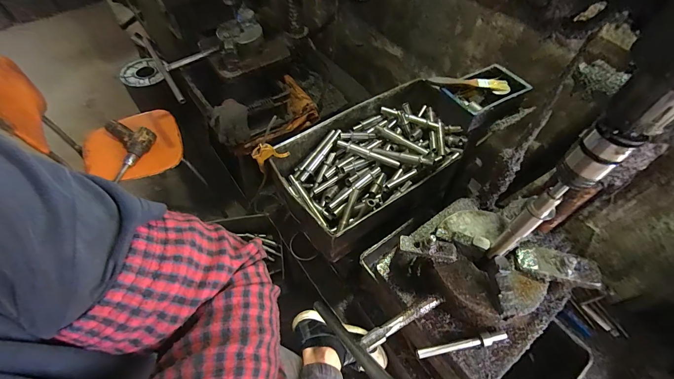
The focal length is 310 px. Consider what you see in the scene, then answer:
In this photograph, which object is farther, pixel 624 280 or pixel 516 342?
pixel 624 280

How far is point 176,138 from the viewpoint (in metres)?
1.305

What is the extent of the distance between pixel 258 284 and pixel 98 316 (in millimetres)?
110

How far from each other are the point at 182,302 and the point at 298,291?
1.065 metres

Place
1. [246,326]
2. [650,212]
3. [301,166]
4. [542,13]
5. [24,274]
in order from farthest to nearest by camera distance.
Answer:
[650,212], [301,166], [542,13], [246,326], [24,274]

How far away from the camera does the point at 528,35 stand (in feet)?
3.792

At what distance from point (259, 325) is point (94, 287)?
111 mm

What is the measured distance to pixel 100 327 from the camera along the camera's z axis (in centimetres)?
19.2

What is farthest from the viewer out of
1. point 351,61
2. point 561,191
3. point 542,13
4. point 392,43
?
point 351,61

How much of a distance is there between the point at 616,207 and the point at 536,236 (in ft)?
2.890

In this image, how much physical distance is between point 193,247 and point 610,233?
1661mm

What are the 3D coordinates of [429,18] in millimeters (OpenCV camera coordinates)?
(446, -831, 1526)

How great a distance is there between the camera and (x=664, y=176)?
1.013m

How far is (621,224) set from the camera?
4.041ft

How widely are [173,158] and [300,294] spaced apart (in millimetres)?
750

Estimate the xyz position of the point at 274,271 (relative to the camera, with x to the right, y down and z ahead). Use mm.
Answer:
(-284, 371, 1421)

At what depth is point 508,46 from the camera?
124.9 centimetres

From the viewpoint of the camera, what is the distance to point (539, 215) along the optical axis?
41.5 cm

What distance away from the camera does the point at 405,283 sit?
61.9 centimetres

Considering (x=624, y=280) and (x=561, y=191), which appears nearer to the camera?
(x=561, y=191)

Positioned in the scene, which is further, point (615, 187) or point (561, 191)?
point (615, 187)

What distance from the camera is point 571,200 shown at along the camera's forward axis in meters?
0.580

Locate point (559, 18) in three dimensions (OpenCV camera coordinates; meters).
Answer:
(0.237, -0.181, 0.335)
